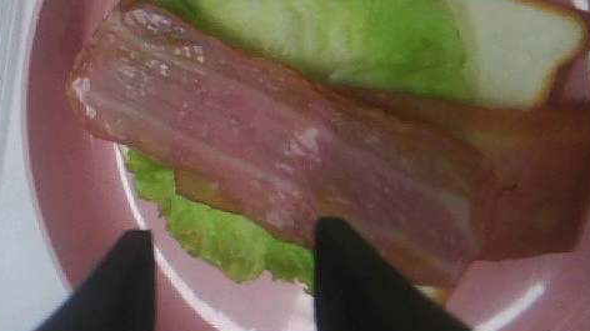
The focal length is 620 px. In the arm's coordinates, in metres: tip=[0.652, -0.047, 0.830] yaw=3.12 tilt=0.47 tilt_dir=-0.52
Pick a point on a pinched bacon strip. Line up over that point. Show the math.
Pinched bacon strip: pixel (295, 151)
Spot straight below the gripper: (306, 187)
Error right in the image ~ -0.003 m
Error up in the image ~ 0.011 m
Image right, in the arm's axes = (cos(yaw), sin(yaw)) = (cos(3.12), sin(3.12)) = (-1.000, 0.022)
Image up, in the arm's axes = (-sin(yaw), cos(yaw)) = (-0.022, -1.000)
Move = error right * image right + error up * image up = -0.003 * (-1.000, 0.022) + 0.011 * (-0.022, -1.000) = (0.003, -0.011) m
New position = tip + move = (0.652, -0.047) + (0.003, -0.011) = (0.655, -0.058) m
Distance to move = sqrt(0.003**2 + (-0.011)**2) = 0.011 m
Lined up before moving (within 0.02 m)? 0.011 < 0.02, so yes
